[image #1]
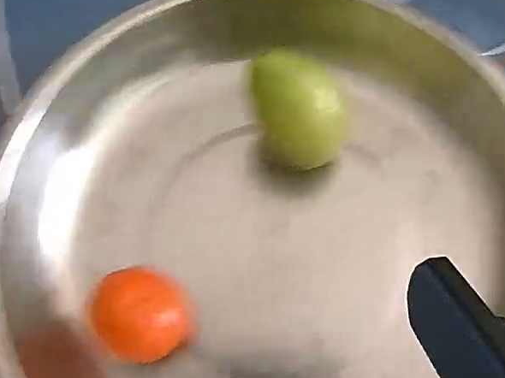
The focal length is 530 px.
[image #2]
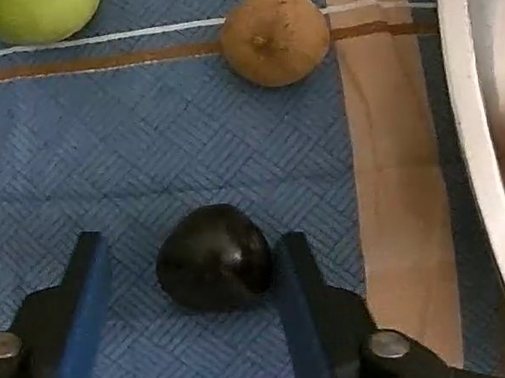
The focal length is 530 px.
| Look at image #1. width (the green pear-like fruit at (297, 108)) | 4 cm |
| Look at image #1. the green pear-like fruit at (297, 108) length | 5 cm |
